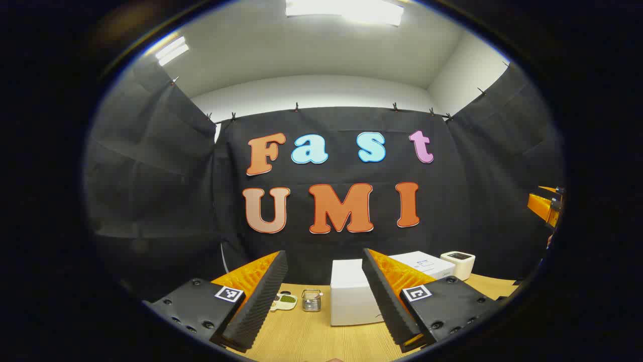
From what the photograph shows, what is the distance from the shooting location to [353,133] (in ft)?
3.31

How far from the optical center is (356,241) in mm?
821

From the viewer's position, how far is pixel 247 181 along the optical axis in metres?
0.94

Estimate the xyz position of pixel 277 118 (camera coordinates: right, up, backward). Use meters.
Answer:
(-0.330, 0.555, -1.105)

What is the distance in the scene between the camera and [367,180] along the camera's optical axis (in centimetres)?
91.0

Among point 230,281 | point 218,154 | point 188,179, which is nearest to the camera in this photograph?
point 230,281

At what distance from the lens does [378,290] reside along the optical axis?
89mm

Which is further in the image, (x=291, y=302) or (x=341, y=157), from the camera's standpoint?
(x=341, y=157)

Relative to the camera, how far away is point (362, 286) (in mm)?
341

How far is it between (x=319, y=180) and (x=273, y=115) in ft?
2.35

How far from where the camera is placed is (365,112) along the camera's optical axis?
1.08 meters

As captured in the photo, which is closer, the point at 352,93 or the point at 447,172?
the point at 447,172

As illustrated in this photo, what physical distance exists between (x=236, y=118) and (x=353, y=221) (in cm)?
126.7

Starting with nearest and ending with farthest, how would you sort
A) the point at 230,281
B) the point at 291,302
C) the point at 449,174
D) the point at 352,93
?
1. the point at 230,281
2. the point at 291,302
3. the point at 449,174
4. the point at 352,93

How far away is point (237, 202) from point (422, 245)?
47.19 inches

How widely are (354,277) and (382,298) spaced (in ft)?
1.39

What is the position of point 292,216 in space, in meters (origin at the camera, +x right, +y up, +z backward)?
(-0.157, -0.217, -0.880)

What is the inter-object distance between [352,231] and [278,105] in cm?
203.4

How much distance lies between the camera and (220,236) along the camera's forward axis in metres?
0.85

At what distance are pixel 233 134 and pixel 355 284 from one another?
127.1cm

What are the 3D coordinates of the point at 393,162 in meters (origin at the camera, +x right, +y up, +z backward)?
(0.458, 0.146, -0.932)

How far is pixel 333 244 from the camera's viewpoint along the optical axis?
82.9cm

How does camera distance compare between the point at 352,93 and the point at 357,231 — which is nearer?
the point at 357,231
